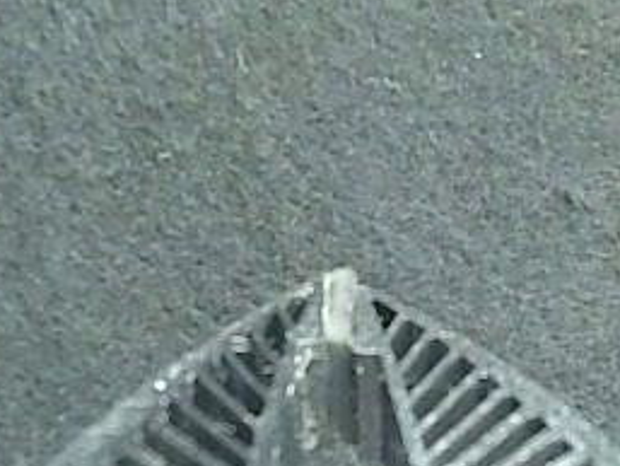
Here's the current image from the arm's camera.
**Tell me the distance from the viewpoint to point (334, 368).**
11.9 cm.

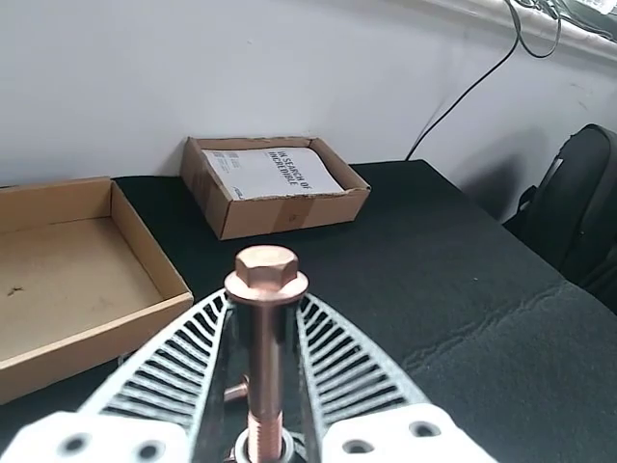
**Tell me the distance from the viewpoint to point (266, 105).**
48.6 cm.

